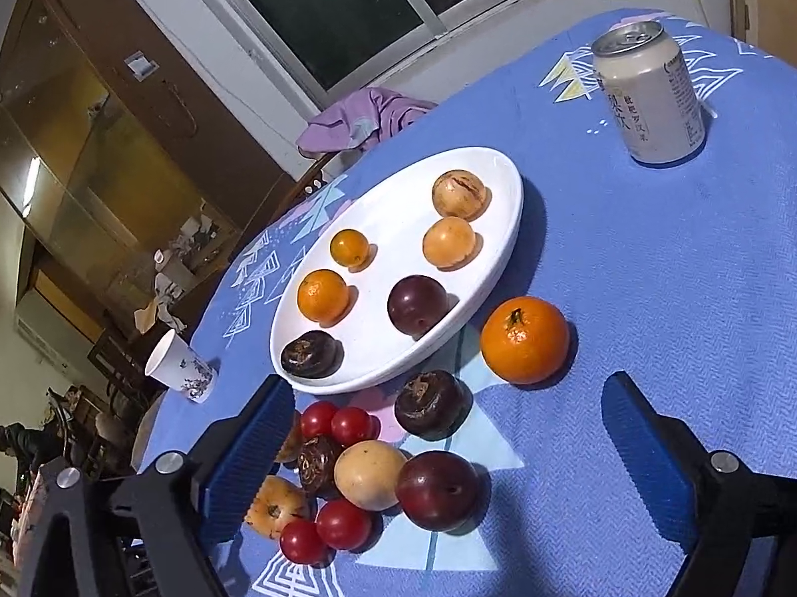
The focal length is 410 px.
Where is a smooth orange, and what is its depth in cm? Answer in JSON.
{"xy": [526, 332], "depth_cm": 19.0}
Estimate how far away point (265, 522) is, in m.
0.20
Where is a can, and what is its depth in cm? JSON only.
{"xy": [640, 68], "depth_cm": 20.7}
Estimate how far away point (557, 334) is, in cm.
19.1
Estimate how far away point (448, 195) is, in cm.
32.6
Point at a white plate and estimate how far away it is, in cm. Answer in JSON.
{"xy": [393, 215], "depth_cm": 41.1}
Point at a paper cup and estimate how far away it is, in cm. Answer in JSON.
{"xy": [175, 365], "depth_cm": 40.4}
